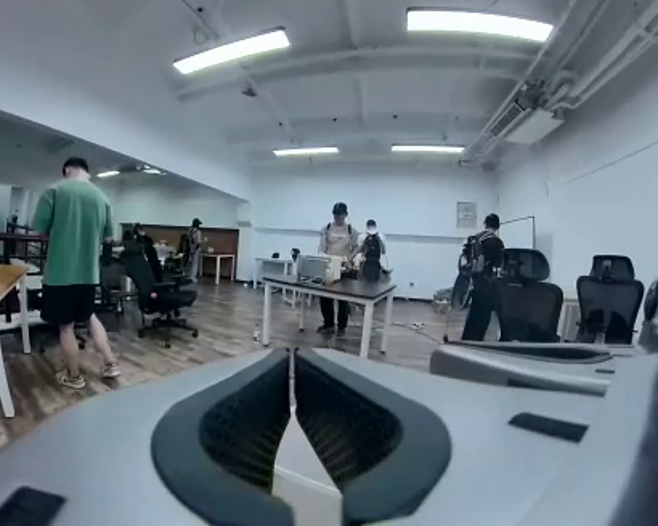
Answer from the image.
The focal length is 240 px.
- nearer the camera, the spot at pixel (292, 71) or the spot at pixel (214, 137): the spot at pixel (292, 71)
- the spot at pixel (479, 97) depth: 293 cm
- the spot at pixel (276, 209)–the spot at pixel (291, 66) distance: 337 cm
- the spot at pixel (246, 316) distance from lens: 330 cm
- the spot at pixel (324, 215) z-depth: 538 cm
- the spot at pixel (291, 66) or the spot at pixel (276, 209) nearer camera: the spot at pixel (291, 66)
